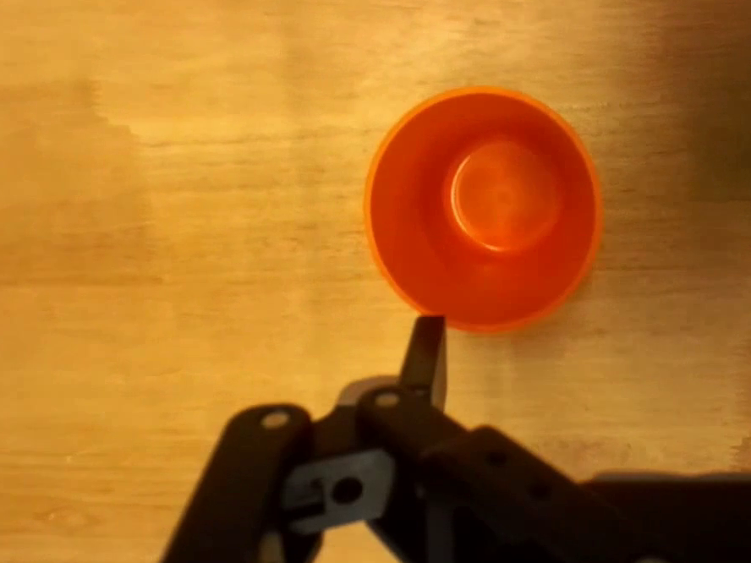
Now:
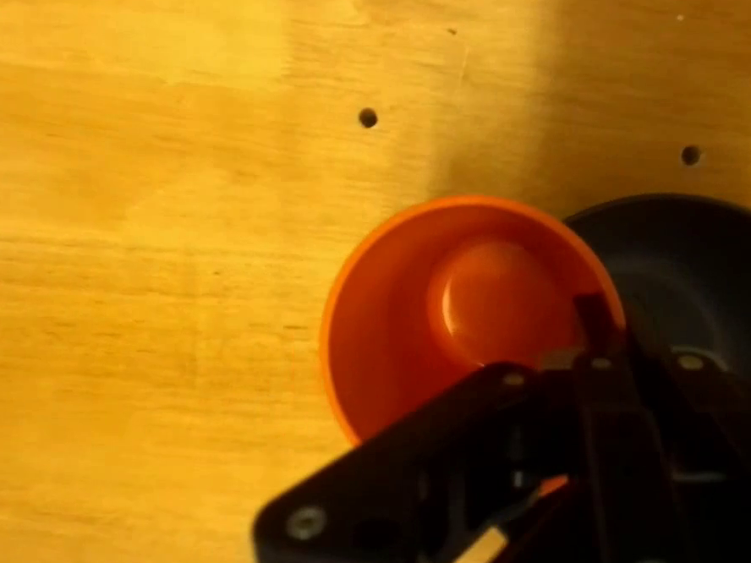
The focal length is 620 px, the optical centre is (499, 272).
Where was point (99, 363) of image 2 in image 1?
[345, 266]
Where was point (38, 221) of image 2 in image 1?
[265, 117]
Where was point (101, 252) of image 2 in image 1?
[335, 141]
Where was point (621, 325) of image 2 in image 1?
on the gripper
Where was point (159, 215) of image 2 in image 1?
[392, 89]
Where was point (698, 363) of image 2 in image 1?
on the gripper
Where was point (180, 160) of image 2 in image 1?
[409, 20]
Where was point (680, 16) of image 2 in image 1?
out of view
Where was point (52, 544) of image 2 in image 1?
hidden
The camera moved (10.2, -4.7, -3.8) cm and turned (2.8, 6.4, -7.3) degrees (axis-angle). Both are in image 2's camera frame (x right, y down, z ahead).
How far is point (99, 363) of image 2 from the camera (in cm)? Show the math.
In image 1: (345, 266)
Lens distortion: small
Corrected for the turn = (345, 266) rotated by (-2.8, -6.4, 7.3) degrees = (269, 272)
Parallax in x = 269 - 99 = 170 px
Pixels from centre = 269 - 499 = -230 px
Depth = (focal length * move right - pixels from centre * move ahead) / parallax = (620 * 10.2 - (-230) * (-3.8)) / 170 = (6324 - 874) / 170 = 5450 / 170 = 32.1 cm
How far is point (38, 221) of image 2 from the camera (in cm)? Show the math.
In image 1: (265, 117)
Lens distortion: small
Corrected for the turn = (265, 117) rotated by (-2.8, -6.4, 7.3) degrees = (207, 108)
Parallax in x = 207 - 38 = 169 px
Pixels from centre = 207 - 499 = -292 px
Depth = (focal length * move right - pixels from centre * move ahead) / parallax = (620 * 10.2 - (-292) * (-3.8)) / 169 = (6324 - 1109.6) / 169 = 5214.4 / 169 = 30.9 cm
